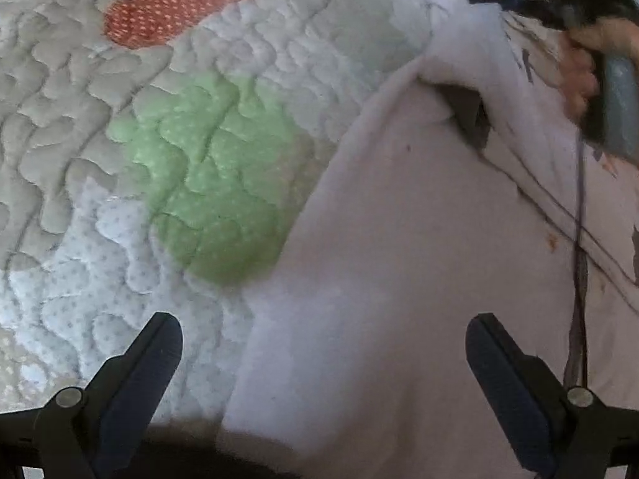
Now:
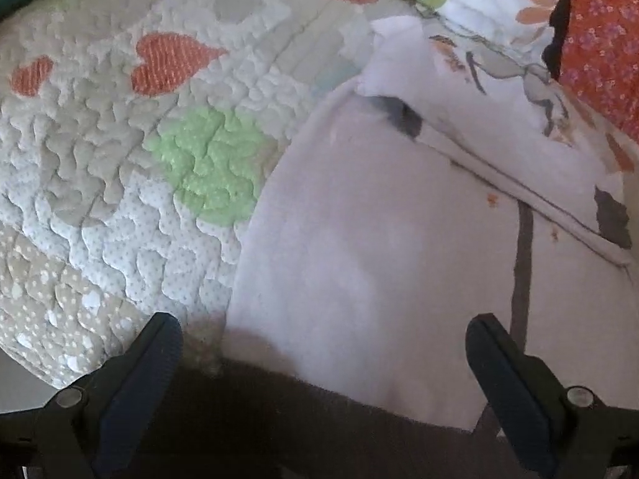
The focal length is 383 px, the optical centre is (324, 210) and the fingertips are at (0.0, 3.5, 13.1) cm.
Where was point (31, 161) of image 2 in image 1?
out of view
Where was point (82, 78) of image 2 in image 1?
[34, 13]
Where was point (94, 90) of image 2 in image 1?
[47, 33]
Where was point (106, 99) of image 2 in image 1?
[63, 48]
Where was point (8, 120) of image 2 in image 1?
out of view
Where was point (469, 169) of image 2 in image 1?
[533, 201]
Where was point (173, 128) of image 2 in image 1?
[158, 107]
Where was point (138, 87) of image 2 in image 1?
[113, 32]
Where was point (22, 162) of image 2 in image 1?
out of view
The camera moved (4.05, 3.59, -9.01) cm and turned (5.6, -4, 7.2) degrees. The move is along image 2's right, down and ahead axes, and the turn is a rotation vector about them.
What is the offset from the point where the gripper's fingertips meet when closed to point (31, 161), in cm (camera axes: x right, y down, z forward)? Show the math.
Same point in image 1: out of view, so can't triangulate
Depth by eye ≈ 20.1 cm
Right of the camera ≈ -19.7 cm
Down from the camera ≈ -3.4 cm
Offset = (right, down, depth) − fingertips = (-19.7, -3.4, 20.1) − (0.0, 3.5, 13.1) = (-19.7, -6.9, 7.0) cm
Is that point where the fingertips would close? no
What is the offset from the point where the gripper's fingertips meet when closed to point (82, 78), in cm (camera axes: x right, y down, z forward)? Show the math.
Same point in image 1: (34, 13)
Lens distortion: too large to triangulate
Depth by eye ≈ 24.2 cm
Right of the camera ≈ -18.8 cm
Down from the camera ≈ -10.3 cm
Offset = (right, down, depth) − fingertips = (-18.8, -10.3, 24.2) − (0.0, 3.5, 13.1) = (-18.8, -13.8, 11.1) cm
Is that point where the fingertips would close? no
